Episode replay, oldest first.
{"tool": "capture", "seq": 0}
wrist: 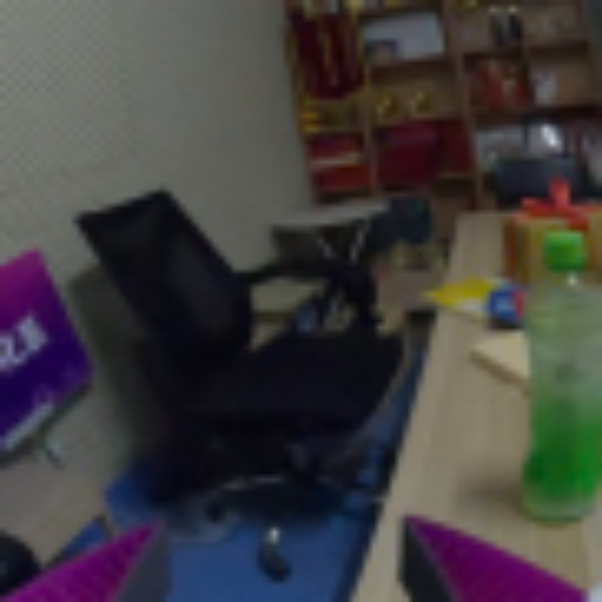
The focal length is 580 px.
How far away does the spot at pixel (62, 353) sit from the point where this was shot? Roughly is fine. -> 1.5 meters
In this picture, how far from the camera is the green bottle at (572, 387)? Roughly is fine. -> 0.4 meters
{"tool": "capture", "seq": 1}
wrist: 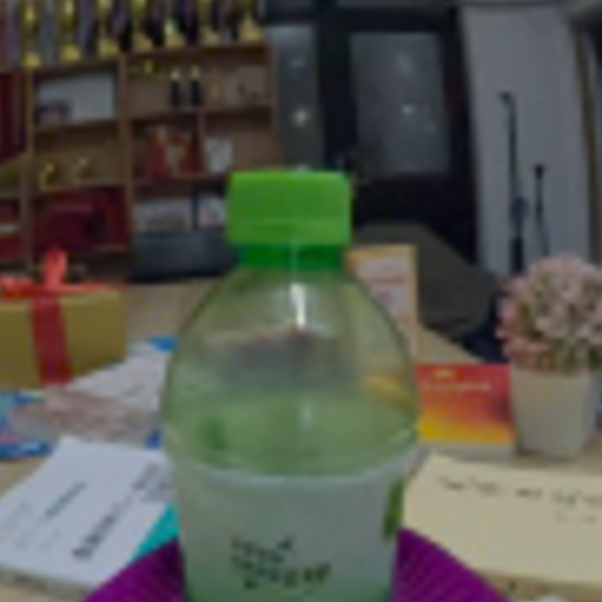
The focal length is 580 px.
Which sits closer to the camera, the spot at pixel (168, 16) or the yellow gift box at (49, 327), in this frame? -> the yellow gift box at (49, 327)
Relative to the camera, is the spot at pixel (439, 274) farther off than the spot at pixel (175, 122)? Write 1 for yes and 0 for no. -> 0
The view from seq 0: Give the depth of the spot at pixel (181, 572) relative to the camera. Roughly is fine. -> 1.4 meters
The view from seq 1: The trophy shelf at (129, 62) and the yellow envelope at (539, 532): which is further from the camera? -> the trophy shelf
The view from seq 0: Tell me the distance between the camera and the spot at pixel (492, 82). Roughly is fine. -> 2.8 meters
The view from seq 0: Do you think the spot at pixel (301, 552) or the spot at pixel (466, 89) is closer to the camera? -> the spot at pixel (301, 552)
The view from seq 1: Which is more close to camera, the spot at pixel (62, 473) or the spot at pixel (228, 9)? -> the spot at pixel (62, 473)
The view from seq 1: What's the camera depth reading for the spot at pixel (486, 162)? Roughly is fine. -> 3.3 meters
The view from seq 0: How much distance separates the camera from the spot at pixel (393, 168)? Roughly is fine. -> 3.0 meters
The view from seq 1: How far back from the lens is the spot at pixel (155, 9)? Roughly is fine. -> 2.7 meters
